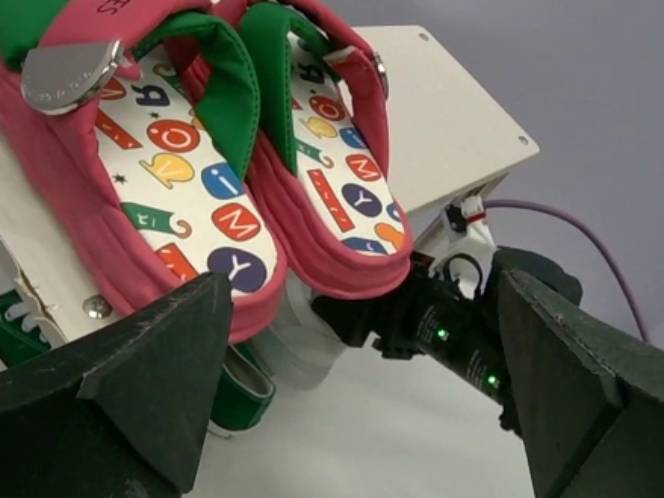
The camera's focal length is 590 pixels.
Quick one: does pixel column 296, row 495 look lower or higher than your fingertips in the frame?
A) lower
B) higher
A
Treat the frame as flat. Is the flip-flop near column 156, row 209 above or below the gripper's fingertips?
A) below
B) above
B
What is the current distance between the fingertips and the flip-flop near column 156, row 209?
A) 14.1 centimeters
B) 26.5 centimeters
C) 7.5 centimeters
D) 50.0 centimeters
A
